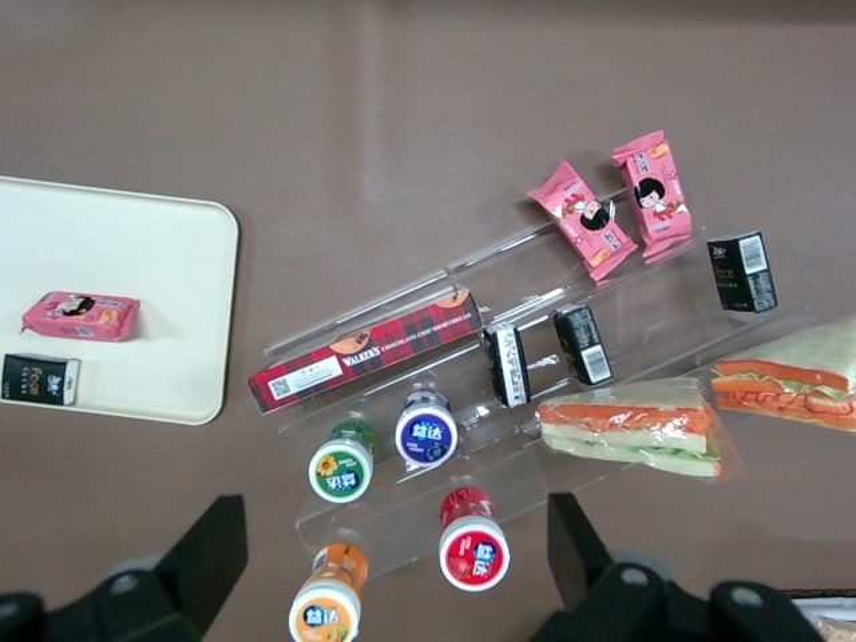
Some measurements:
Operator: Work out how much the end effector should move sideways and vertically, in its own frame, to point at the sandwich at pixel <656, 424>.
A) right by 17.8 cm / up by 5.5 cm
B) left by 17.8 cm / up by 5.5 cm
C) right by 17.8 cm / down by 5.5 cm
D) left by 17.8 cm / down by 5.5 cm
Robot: C
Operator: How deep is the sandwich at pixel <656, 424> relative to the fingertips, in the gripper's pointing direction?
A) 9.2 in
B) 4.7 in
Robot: A
